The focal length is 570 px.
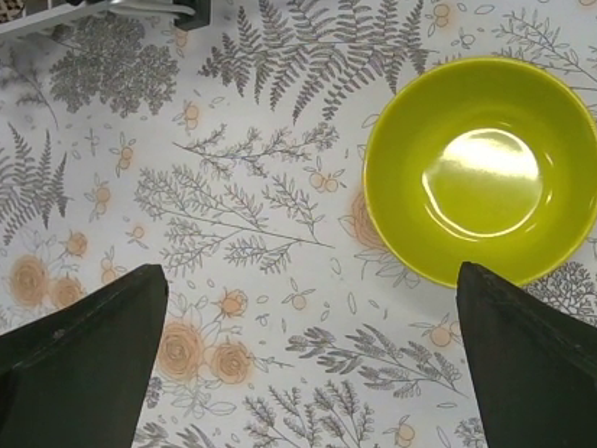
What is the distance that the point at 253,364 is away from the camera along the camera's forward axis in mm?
371

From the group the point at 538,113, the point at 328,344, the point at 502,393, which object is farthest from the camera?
the point at 328,344

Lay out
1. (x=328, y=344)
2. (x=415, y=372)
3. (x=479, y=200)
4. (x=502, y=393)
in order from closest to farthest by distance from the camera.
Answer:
1. (x=502, y=393)
2. (x=479, y=200)
3. (x=415, y=372)
4. (x=328, y=344)

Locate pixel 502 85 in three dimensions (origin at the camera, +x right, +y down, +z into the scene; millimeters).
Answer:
(102, -69, 278)

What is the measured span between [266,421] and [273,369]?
34 mm

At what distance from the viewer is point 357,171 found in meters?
0.34

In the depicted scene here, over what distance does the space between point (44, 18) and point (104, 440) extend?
0.33 meters

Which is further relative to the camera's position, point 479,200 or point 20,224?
point 20,224

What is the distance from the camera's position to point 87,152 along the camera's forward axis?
0.43 m

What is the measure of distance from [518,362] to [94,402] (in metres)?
0.08

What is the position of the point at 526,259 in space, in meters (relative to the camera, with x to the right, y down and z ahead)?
(0.114, 0.018, 0.279)

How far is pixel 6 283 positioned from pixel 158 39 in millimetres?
230

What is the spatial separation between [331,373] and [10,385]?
0.29 meters

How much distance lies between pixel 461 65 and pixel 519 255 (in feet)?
0.33

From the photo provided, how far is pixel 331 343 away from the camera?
13.77 inches

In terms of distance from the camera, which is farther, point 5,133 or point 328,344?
point 5,133

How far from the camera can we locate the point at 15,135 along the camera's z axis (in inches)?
18.08

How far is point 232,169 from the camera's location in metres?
0.38

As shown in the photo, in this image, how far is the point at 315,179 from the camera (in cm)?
35.5

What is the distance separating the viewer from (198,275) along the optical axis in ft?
1.27

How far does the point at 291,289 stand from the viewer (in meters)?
0.36

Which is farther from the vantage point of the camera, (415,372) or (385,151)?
(415,372)

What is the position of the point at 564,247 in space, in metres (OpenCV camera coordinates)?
(0.123, 0.011, 0.258)
